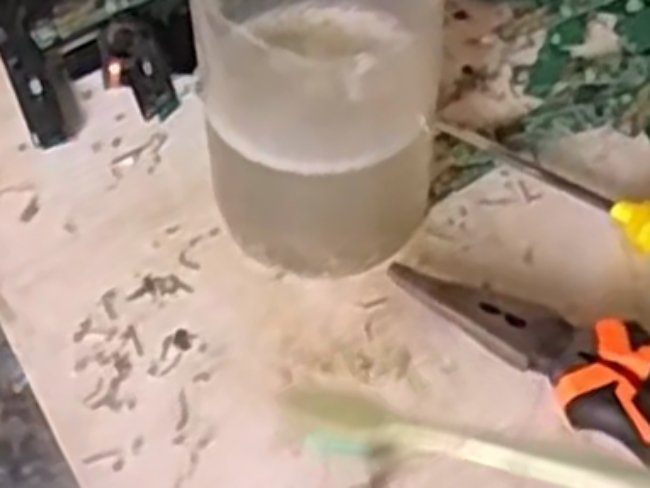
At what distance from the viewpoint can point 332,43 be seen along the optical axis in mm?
419

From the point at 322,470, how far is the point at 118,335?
8.3 centimetres

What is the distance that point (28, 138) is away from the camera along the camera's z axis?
46.0 cm

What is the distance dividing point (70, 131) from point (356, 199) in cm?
12.5

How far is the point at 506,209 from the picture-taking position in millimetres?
444

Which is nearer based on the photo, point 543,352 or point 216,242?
point 543,352

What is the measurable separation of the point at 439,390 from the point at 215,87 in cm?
11.8

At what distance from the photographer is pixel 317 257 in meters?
0.406

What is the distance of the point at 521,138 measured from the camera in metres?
0.457

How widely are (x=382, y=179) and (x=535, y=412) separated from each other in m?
0.088

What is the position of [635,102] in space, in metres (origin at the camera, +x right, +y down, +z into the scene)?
(0.113, -0.051, 0.465)

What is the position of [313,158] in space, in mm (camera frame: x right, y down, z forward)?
(-3, -25, 375)

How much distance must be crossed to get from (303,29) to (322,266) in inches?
3.07

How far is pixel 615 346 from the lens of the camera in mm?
391

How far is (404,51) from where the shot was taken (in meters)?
0.387

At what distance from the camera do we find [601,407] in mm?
380

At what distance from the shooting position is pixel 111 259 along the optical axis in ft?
1.405

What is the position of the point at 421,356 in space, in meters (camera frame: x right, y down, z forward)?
(0.031, 0.037, 0.407)

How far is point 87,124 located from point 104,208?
4.0 centimetres

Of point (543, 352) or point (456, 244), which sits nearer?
point (543, 352)
